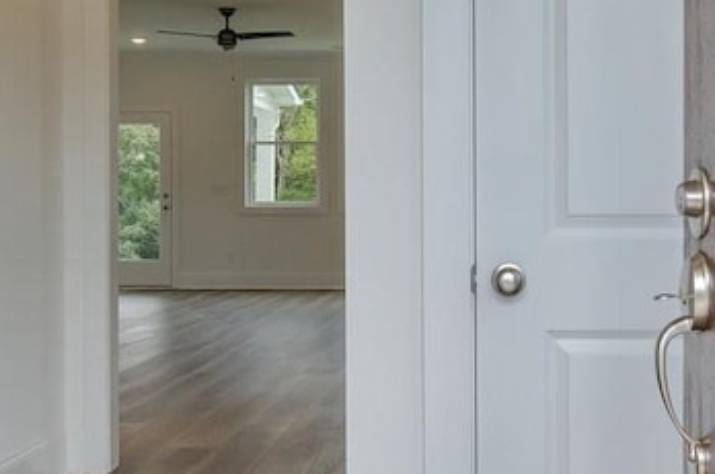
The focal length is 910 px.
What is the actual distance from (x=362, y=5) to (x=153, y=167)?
371 inches

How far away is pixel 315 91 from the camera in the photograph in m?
10.6

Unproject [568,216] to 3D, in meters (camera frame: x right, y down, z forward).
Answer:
(0.42, -0.04, 1.78)

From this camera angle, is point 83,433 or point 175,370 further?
point 175,370

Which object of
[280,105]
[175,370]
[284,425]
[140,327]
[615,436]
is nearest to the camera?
[615,436]

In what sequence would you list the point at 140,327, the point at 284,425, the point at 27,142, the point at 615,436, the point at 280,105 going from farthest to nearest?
1. the point at 280,105
2. the point at 140,327
3. the point at 284,425
4. the point at 27,142
5. the point at 615,436

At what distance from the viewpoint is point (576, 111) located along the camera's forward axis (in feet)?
5.81

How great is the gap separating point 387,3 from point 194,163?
9.20 meters

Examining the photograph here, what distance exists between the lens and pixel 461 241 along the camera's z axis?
71.4 inches

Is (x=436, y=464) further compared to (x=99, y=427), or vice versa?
(x=99, y=427)

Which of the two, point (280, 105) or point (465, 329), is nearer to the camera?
point (465, 329)

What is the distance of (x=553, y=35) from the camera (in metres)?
1.76

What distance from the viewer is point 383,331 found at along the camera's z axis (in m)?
1.89

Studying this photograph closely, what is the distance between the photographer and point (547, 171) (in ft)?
5.83

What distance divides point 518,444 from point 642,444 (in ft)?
0.79

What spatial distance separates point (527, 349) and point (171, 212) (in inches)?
374

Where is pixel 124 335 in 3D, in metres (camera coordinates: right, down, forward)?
(-1.87, 0.79, 7.45)

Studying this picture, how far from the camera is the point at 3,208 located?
3.21 meters

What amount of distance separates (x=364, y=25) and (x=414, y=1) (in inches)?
4.5

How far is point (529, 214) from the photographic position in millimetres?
1783

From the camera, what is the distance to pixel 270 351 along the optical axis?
6511mm

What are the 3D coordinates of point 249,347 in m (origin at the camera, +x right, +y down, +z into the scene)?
(-0.78, 0.81, 6.71)

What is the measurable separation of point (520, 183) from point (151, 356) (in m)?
5.08
